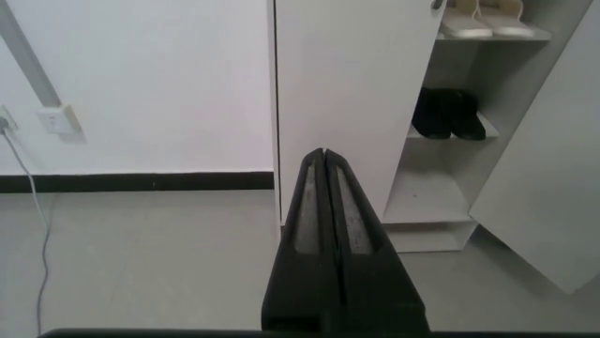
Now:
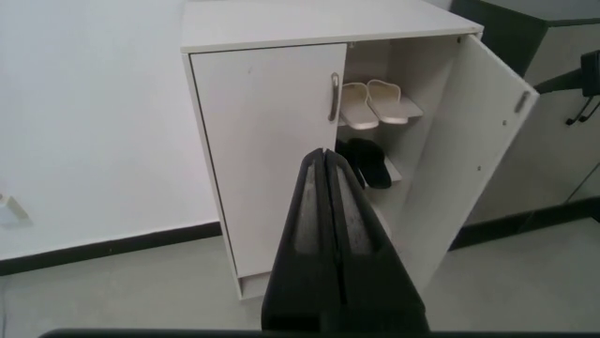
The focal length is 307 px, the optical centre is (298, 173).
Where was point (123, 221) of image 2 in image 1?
[170, 153]
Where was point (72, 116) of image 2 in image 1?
[135, 15]
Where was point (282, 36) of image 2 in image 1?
out of view
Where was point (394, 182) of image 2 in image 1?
[488, 138]
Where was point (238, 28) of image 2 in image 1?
out of view
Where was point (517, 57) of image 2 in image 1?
out of view
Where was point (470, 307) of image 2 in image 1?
[568, 321]
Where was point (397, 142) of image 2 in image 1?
[500, 88]
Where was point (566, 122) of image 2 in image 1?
out of view
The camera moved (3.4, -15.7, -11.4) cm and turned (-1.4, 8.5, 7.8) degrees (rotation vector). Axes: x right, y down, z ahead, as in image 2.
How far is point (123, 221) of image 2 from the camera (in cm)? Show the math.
In image 1: (170, 153)
Lens distortion: small
Without the rotation = (170, 153) rotated by (1.4, -8.5, -7.8) degrees = (110, 166)
Parallax in y = 166 - 221 = -55 px
Pixels from centre = 166 - 173 = -7 px
Depth = (focal length * move down - pixels from centre * move ahead) / parallax = (307 * (-15.7) - (-7) * (-11.4)) / (-55) = (-4819.9 - 79.8) / (-55) = -4899.7 / (-55) = 89.1 cm
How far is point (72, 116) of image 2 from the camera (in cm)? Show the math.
In image 1: (135, 15)
Lens distortion: small
Without the rotation = (135, 15) rotated by (1.4, -8.5, -7.8) degrees = (45, 18)
Parallax in y = 18 - 116 = -98 px
Pixels from centre = 18 - 173 = -155 px
Depth = (focal length * move down - pixels from centre * move ahead) / parallax = (307 * (-15.7) - (-155) * (-11.4)) / (-98) = (-4819.9 - 1767) / (-98) = -6586.9 / (-98) = 67.2 cm
